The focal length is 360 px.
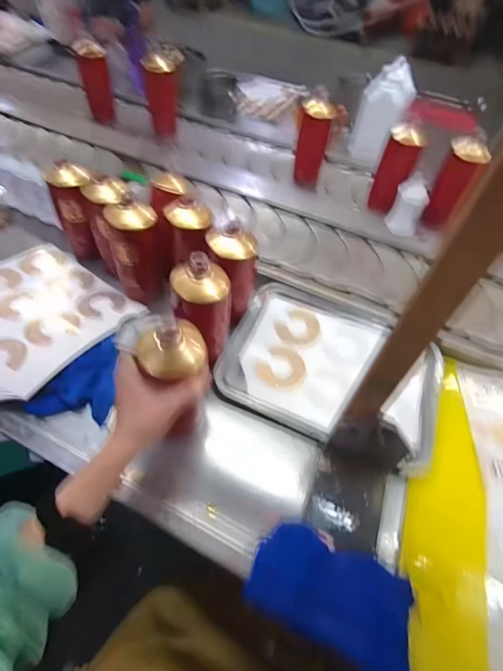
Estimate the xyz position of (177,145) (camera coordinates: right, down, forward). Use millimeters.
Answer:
(-213, -551, 1032)

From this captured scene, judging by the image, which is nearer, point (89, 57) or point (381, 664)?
point (381, 664)

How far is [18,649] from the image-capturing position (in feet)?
1.041

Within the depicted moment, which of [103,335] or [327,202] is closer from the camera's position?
[103,335]

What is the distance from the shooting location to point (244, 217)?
33.38 inches

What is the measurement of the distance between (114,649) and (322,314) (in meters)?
0.567

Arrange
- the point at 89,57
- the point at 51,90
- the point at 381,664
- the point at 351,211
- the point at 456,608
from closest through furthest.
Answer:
1. the point at 381,664
2. the point at 456,608
3. the point at 351,211
4. the point at 89,57
5. the point at 51,90

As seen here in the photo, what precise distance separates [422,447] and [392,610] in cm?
21.8

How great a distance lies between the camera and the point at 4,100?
1.117 m

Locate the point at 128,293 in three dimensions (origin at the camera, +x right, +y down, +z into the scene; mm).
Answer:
(-232, -80, 671)

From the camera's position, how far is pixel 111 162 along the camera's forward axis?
0.935 meters

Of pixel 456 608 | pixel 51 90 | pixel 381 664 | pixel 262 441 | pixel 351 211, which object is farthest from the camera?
pixel 51 90

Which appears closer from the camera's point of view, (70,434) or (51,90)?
(70,434)

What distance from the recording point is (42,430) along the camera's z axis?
0.519 metres

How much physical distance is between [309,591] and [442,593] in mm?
174

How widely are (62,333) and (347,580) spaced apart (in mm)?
537

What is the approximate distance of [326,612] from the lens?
0.366 metres

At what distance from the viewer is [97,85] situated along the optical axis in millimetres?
1059

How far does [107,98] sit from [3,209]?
52.5 centimetres

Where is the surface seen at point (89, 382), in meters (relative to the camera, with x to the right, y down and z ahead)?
(-0.249, 0.072, 0.547)

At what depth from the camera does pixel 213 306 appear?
51.0cm

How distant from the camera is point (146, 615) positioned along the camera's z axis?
1.463 feet

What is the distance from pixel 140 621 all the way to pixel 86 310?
0.479 meters
